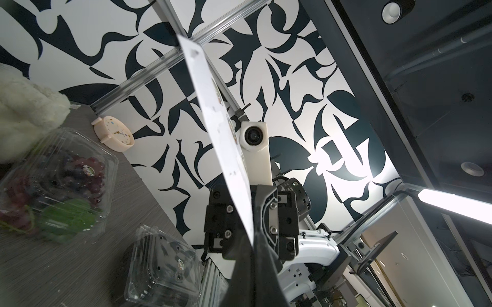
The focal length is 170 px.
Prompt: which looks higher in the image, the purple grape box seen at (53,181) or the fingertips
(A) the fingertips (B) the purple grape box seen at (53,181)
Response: B

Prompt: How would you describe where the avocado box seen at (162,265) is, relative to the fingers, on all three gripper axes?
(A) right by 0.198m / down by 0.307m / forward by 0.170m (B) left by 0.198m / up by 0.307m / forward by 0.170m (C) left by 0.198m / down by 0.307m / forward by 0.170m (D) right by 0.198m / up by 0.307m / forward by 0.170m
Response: C

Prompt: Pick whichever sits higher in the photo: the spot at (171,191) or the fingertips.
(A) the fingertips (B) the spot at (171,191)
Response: B

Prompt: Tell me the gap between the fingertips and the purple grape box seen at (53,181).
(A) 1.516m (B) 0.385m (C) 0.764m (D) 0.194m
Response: B

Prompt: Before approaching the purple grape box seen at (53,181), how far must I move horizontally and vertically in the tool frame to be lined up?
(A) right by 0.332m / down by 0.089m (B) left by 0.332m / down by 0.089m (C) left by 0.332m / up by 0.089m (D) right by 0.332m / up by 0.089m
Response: B

